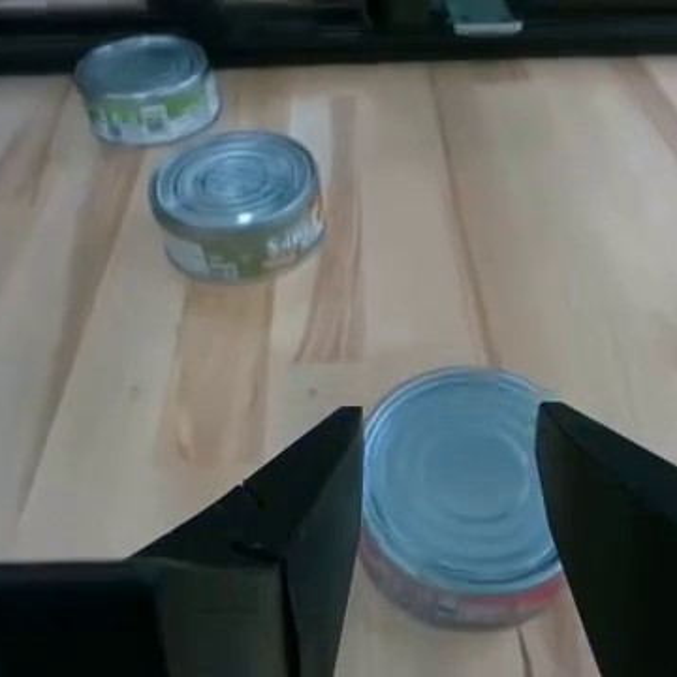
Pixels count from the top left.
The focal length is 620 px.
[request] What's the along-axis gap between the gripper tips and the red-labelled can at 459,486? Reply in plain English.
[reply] To be level with the red-labelled can at 459,486, the gripper must still advance 7.4 centimetres.
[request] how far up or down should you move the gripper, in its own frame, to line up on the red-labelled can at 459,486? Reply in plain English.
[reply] The gripper's vertical error to the red-labelled can at 459,486, expressed in its own frame, is 6.1 centimetres down.
